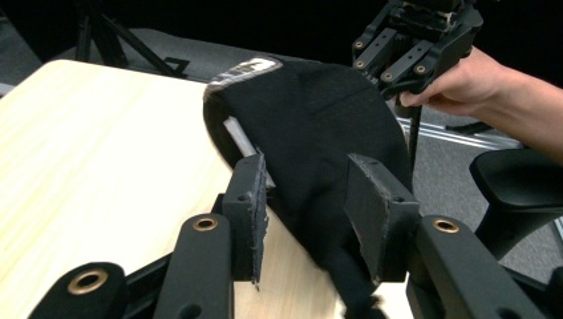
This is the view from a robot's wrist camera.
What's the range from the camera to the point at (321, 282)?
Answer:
Maybe 29.5 cm.
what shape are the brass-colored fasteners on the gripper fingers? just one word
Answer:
round
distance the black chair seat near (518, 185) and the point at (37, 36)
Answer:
Estimated: 178.5 cm.
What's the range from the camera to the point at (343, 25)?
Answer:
122.2 cm from the camera.
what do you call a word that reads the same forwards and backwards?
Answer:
it's called a palindrome.
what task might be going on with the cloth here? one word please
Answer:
folding
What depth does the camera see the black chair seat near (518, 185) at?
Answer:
Maybe 37.4 cm.
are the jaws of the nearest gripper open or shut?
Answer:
they're open, with a clear gap between them.
